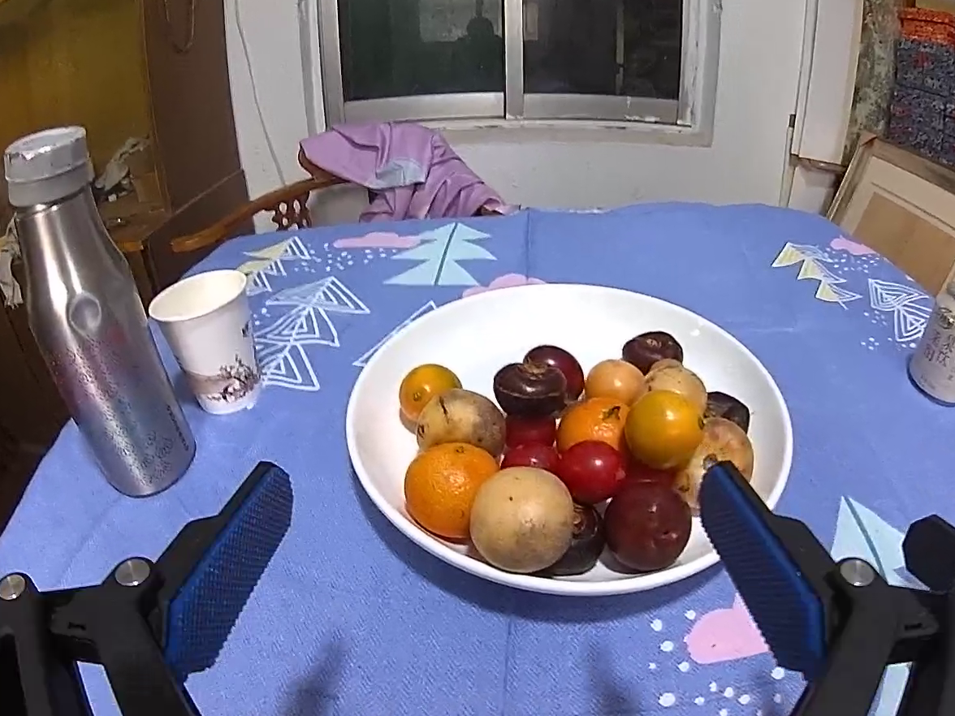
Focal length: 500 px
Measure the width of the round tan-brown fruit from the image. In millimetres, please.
41 millimeters
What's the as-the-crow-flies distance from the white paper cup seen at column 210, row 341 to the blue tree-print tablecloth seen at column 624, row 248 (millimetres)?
The distance is about 413 millimeters.
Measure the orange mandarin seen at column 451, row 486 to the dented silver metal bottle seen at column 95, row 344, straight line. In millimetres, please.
Around 198 millimeters.
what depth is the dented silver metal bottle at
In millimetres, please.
The depth is 198 millimeters.
